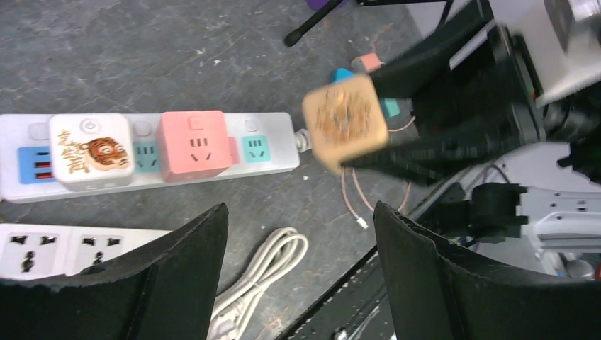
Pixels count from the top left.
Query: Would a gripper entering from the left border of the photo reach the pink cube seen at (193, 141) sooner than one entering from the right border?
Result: yes
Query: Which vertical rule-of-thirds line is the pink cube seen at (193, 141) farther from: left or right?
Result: right
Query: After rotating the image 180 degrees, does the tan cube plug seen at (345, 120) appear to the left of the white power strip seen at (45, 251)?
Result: yes
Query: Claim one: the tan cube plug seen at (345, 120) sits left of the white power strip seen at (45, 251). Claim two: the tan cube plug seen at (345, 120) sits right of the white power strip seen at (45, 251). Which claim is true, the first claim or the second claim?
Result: the second claim
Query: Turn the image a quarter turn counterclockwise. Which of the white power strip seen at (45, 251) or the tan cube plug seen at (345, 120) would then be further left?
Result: the tan cube plug
